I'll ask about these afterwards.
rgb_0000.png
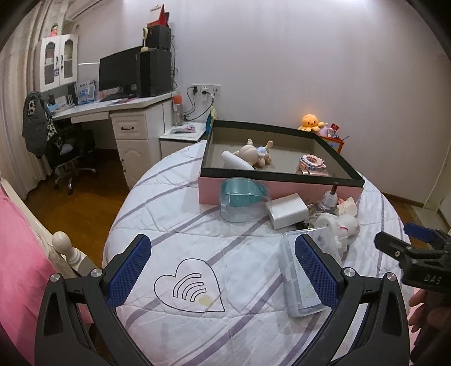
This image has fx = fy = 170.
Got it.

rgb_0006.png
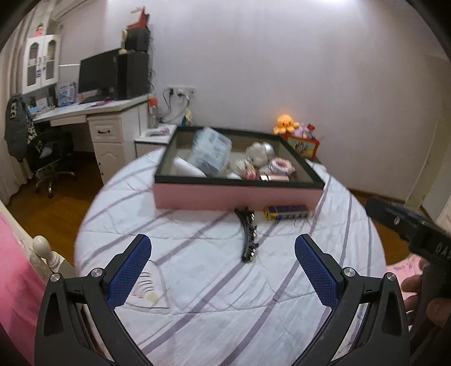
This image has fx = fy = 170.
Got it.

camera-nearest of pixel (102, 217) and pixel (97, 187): Pixel (102, 217).
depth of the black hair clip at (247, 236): 9 inches.
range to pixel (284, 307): 6 inches.
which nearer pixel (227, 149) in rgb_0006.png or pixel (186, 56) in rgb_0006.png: Pixel (227, 149) in rgb_0006.png.
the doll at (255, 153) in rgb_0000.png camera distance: 12 inches.
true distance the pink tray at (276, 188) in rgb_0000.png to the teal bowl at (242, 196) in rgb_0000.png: 2 inches.
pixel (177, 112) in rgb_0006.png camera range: 53 inches.
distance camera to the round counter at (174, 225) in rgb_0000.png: 8 inches.
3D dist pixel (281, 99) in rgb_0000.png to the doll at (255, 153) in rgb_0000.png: 46 inches.
